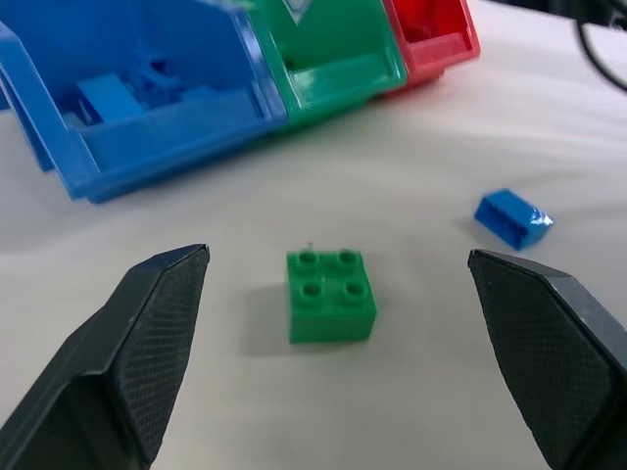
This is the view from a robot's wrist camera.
Please identify which of point <167, 351> and point <340, 318> is nearest the camera. Point <167, 351>, I think.
Compute the depth of the green block located at <330, 295> in camera coordinates. In millimetres, please. Its depth is about 143 mm.
In the actual world, point <340, 318> is how far from the green block located at <330, 295>? In millimetres, please. Close to 10 mm.
